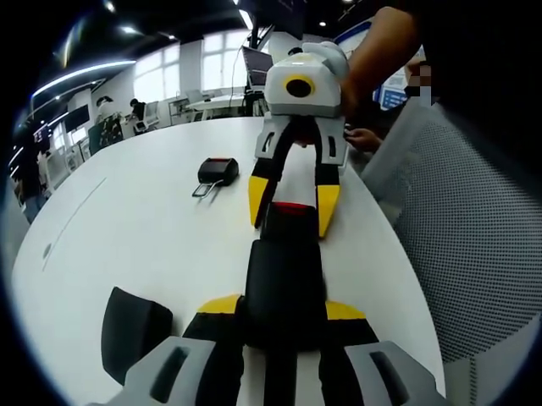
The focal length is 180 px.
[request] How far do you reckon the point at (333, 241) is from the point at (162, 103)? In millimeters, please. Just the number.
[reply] 4720
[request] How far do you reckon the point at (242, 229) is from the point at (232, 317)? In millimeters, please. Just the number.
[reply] 104
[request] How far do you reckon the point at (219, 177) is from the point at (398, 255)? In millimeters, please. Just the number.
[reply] 229
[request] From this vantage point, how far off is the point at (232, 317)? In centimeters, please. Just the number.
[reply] 7.9
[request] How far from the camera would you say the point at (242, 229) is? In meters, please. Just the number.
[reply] 0.175
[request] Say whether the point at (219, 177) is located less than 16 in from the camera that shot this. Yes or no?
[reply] Yes
